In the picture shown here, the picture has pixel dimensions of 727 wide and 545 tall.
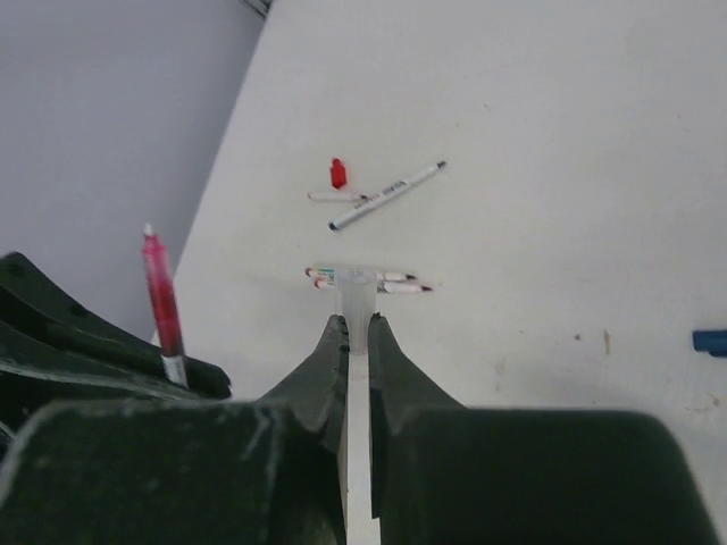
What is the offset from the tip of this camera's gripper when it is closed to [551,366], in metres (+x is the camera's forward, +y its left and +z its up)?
(0.124, -0.117, -0.039)

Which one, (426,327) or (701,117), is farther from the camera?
(426,327)

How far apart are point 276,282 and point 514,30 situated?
337 millimetres

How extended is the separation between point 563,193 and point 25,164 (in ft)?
2.234

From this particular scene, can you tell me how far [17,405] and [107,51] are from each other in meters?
0.650

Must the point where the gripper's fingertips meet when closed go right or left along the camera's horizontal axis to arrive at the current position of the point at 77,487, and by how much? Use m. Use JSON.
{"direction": "left", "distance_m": 0.019}

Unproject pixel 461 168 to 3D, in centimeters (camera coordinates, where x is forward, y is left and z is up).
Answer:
(36.8, -8.0, 8.9)

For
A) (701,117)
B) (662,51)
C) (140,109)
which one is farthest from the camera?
(140,109)

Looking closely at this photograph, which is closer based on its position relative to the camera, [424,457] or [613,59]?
[424,457]

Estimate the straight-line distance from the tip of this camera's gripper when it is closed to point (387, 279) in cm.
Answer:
22.9

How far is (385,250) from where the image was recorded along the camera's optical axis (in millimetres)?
398

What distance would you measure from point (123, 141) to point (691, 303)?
746mm

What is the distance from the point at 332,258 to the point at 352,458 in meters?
0.188

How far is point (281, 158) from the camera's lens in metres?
0.572

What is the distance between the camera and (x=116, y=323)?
0.706 meters

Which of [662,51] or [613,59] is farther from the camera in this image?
[613,59]

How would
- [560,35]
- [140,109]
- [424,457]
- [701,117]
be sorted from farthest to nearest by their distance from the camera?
[140,109] → [560,35] → [701,117] → [424,457]

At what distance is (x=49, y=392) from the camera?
0.632ft

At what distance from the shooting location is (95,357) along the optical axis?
20.5cm

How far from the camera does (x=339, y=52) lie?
557 mm

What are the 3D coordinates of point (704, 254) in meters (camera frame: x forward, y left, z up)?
(0.237, -0.184, 0.011)

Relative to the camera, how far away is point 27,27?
0.589 m

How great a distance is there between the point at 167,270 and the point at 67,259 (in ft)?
1.948

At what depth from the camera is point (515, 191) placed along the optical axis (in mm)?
328

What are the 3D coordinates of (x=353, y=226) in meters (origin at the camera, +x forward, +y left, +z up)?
(0.437, 0.011, 0.048)

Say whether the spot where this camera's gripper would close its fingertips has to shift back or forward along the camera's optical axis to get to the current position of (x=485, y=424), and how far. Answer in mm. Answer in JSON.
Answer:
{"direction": "back", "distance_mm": 116}

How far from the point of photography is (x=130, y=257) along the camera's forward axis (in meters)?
0.710
